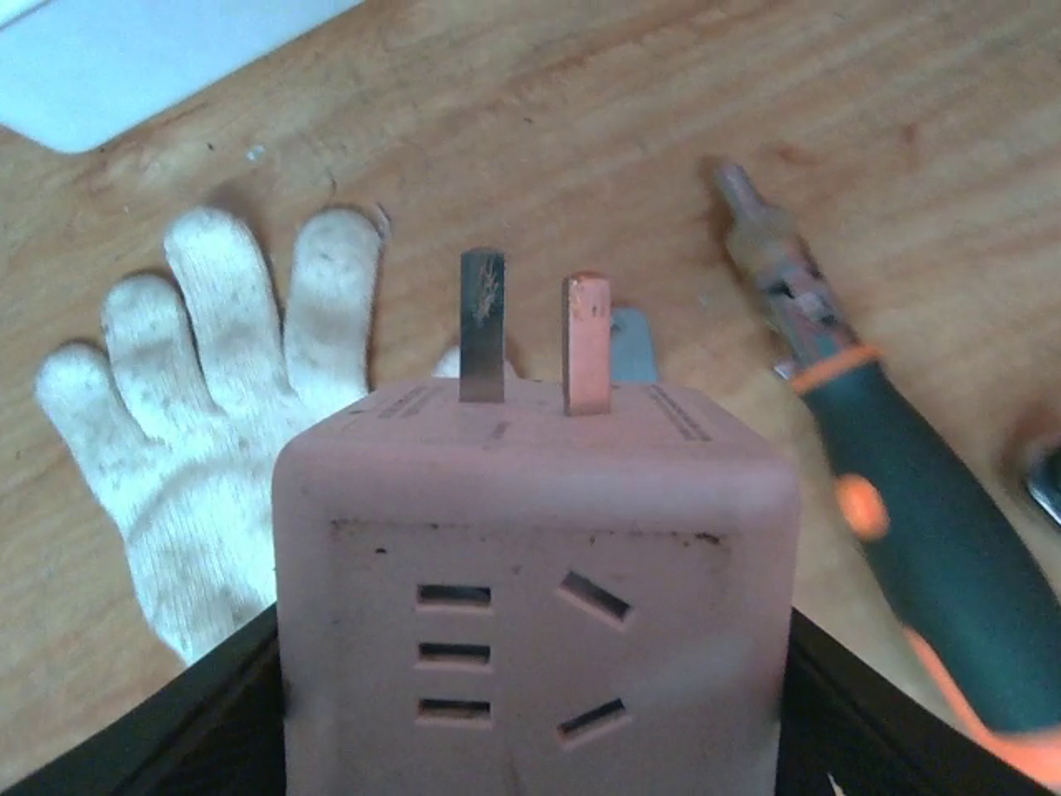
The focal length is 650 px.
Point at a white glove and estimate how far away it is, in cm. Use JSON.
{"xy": [174, 431], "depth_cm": 22.2}
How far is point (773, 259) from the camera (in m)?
0.196
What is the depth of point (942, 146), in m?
0.212
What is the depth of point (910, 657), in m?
0.193
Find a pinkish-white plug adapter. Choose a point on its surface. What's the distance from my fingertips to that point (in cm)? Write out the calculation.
Where the fingertips would meet: at (531, 617), depth ~ 9.6 cm
Pinkish-white plug adapter: at (536, 576), depth ~ 6.5 cm
Forward = object depth - fingertip depth = 6.5 - 9.6 = -3.1 cm
Right of the fingertips ~ 0.0 cm
Down from the fingertips ~ -1.5 cm
Straight-line distance = sqrt(forward**2 + right**2 + down**2) = sqrt((-3.1)**2 + 0.0**2 + (-1.5)**2) = 3.4 cm
